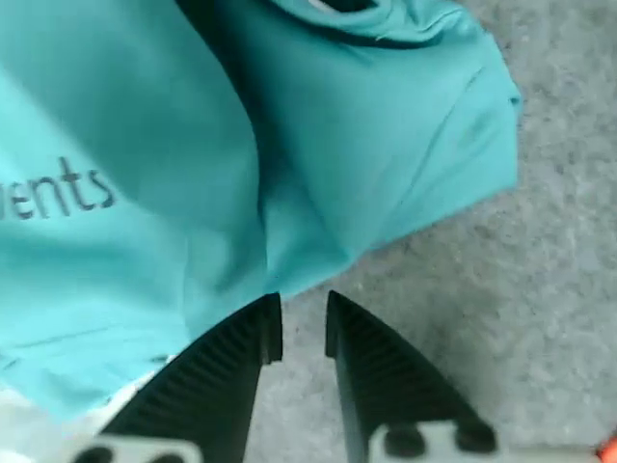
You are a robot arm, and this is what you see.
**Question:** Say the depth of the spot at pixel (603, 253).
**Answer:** ~0.175 m

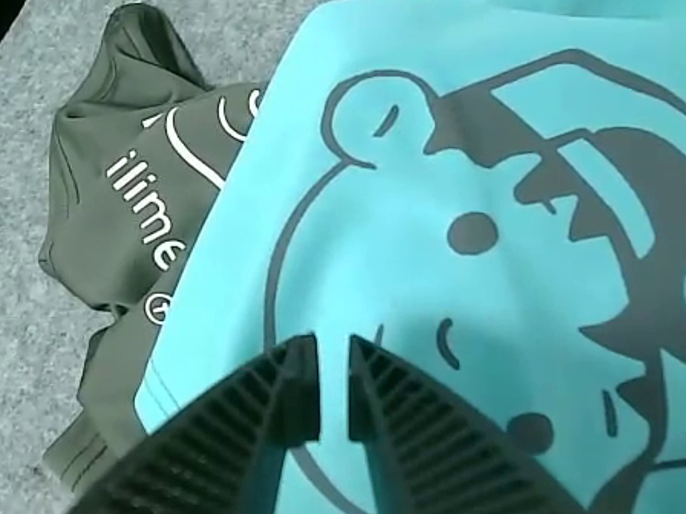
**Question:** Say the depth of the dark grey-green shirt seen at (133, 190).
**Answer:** ~0.276 m

